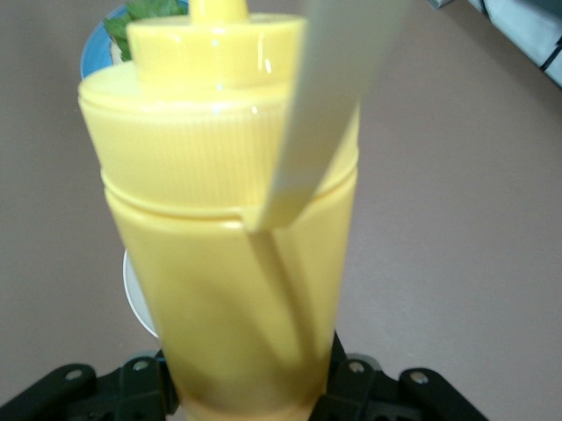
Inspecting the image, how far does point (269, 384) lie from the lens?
98 millimetres

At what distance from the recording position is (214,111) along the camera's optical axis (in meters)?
0.060

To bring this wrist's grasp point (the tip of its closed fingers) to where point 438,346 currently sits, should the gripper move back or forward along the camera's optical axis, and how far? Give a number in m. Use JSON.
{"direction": "forward", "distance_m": 0.180}

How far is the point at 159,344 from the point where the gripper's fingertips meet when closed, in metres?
0.273

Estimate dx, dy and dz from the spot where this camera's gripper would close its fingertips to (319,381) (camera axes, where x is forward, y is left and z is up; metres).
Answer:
(-0.049, -0.023, 0.002)

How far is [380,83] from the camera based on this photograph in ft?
1.441

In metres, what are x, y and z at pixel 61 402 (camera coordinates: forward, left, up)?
(0.096, 0.063, -0.054)

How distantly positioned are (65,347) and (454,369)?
432 mm

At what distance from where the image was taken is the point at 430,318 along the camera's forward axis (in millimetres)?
352

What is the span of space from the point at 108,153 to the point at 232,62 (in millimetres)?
31

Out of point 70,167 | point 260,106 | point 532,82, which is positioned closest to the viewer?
point 260,106

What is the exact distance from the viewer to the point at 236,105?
6.1cm

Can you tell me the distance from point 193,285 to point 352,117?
0.058m

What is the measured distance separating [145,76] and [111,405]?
0.095 meters

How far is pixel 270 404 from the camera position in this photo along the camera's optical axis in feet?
0.343

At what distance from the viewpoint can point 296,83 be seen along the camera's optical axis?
0.224 ft

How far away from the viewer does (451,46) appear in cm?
44.2

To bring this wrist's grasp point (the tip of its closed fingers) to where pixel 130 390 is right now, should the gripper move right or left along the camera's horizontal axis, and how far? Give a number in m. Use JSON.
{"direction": "left", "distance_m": 0.035}

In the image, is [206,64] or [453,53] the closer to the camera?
[206,64]

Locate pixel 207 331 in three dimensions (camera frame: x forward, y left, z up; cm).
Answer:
(8.8, 2.0, -3.1)

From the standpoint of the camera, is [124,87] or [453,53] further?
[453,53]

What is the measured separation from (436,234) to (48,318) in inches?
18.48

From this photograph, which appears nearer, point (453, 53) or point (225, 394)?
point (225, 394)

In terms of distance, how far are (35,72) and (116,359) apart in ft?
1.505

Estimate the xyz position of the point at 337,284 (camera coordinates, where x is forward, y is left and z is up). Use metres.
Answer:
(0.108, -0.017, -0.023)

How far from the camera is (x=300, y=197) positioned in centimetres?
7.4

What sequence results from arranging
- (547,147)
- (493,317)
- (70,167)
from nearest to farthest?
(493,317)
(547,147)
(70,167)
